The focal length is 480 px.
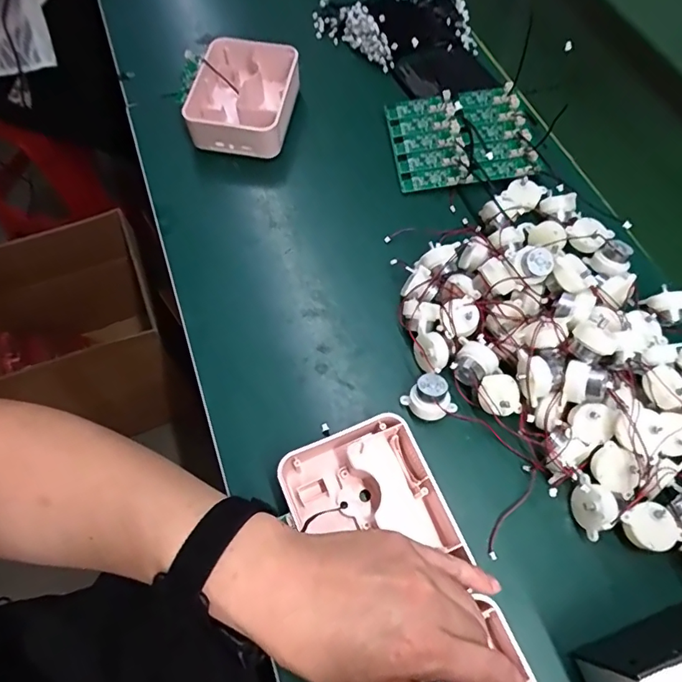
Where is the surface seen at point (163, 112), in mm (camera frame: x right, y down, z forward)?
(-198, -255, 532)

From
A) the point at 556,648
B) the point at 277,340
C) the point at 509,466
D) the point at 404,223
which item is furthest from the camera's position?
the point at 404,223

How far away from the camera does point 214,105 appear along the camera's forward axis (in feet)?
1.70

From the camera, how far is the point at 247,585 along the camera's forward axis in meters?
0.24

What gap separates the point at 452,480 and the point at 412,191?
28.4 cm

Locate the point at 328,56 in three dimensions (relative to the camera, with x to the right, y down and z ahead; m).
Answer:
(-0.015, -0.345, 0.579)

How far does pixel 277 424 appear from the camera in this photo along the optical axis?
388 millimetres

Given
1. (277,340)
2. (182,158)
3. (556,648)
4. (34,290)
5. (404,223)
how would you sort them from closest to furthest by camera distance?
(556,648), (277,340), (404,223), (182,158), (34,290)

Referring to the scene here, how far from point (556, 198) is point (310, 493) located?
34.9cm

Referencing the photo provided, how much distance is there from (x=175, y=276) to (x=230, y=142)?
153 mm

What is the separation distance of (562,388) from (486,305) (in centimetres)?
9.2

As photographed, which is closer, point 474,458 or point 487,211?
point 474,458

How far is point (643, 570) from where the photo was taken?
0.34 meters

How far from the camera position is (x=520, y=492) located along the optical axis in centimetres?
36.3

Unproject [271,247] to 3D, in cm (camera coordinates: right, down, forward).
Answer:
(-6.7, -9.0, 46.0)

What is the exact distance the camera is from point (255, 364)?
0.41m

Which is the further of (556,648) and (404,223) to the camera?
(404,223)

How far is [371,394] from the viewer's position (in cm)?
39.7

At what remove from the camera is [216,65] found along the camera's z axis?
1.663ft

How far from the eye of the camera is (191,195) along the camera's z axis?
0.49 m

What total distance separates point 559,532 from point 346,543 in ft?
0.60

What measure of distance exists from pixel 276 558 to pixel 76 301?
1.01 m

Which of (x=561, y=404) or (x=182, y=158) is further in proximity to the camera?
(x=182, y=158)
